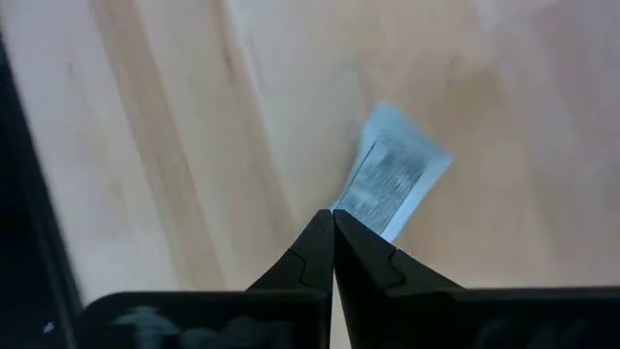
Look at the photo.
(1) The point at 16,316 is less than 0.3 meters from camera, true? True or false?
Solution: True.
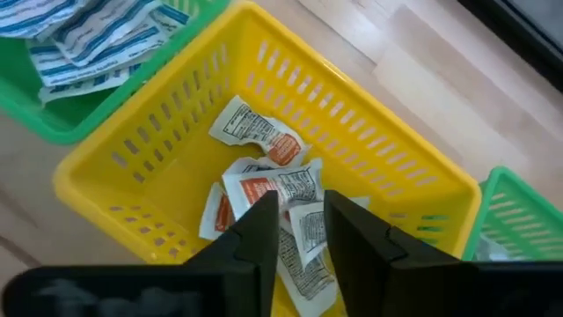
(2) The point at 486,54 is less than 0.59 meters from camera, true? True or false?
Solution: True.
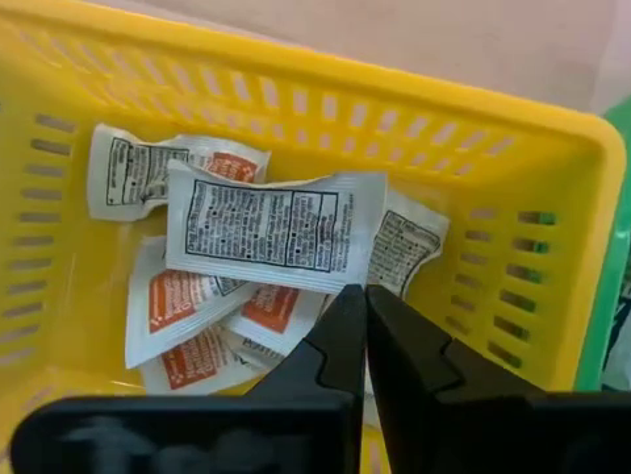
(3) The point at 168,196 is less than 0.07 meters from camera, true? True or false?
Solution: False.
